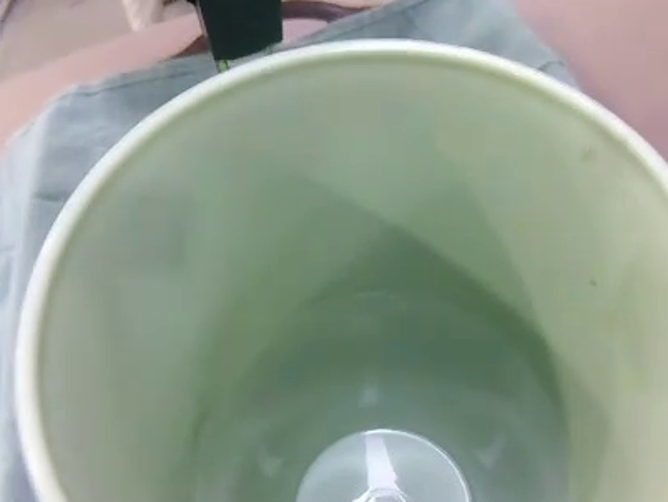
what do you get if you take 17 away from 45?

45 minus 17 is 28.

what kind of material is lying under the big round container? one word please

cloth

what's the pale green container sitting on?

the pale green container is on a grey-blue cloth.

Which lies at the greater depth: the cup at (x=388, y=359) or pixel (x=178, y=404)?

The cup at (x=388, y=359)

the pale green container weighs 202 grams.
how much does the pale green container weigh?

it weighs 202 grams.

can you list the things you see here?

there's a pale green cup-like container with a shiny round clear thing inside, a grey-blue cloth, a pinkish surface and a black object at the top edge.

